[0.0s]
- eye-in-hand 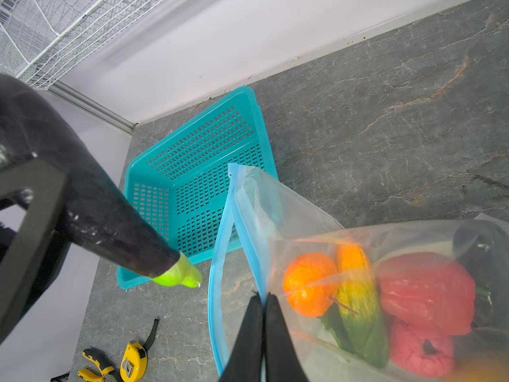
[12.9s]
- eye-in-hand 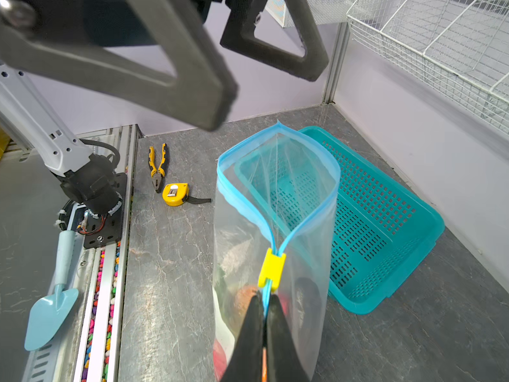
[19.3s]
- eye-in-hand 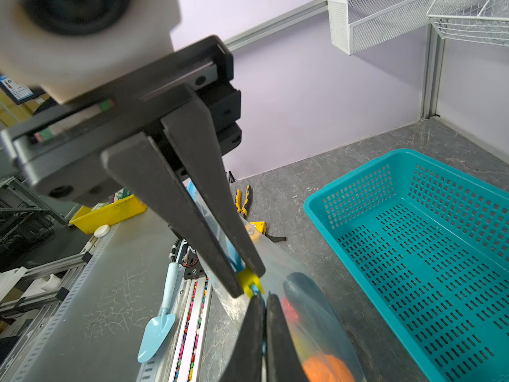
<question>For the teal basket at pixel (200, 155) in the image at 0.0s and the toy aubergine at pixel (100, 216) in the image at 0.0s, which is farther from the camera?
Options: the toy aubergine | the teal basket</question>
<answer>the teal basket</answer>
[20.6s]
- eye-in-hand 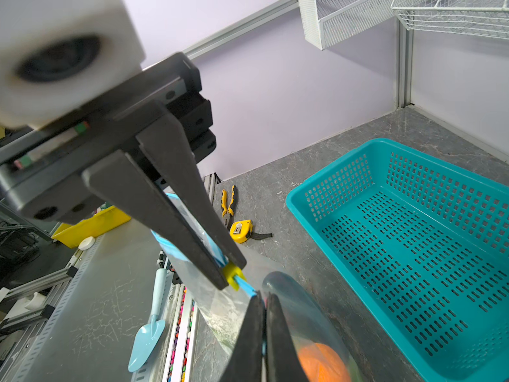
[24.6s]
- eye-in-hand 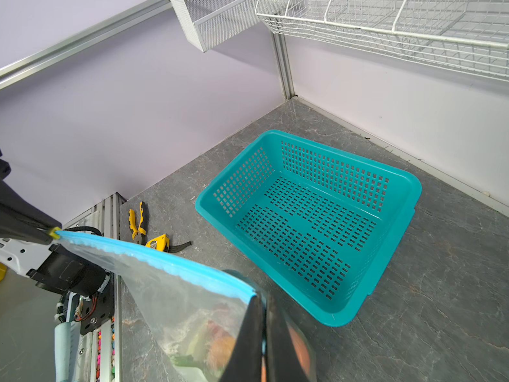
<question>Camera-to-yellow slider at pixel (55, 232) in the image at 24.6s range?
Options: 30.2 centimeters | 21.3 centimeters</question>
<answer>21.3 centimeters</answer>
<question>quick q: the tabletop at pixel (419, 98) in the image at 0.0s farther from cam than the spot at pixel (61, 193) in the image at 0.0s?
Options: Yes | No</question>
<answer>Yes</answer>
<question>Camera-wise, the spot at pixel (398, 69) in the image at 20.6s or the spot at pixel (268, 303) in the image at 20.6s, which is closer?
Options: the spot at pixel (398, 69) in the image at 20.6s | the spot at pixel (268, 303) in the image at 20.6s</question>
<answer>the spot at pixel (268, 303) in the image at 20.6s</answer>
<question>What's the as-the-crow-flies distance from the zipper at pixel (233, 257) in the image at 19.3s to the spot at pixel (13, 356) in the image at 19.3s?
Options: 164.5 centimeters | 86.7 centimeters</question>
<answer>86.7 centimeters</answer>
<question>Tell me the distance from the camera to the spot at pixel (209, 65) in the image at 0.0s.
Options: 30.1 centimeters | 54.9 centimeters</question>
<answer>54.9 centimeters</answer>
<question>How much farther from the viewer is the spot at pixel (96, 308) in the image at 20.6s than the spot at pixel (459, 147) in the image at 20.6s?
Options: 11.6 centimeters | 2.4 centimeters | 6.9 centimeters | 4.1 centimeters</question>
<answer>11.6 centimeters</answer>
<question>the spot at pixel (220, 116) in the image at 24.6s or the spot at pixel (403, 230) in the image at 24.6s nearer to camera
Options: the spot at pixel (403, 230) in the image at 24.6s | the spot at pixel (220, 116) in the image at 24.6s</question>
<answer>the spot at pixel (403, 230) in the image at 24.6s</answer>
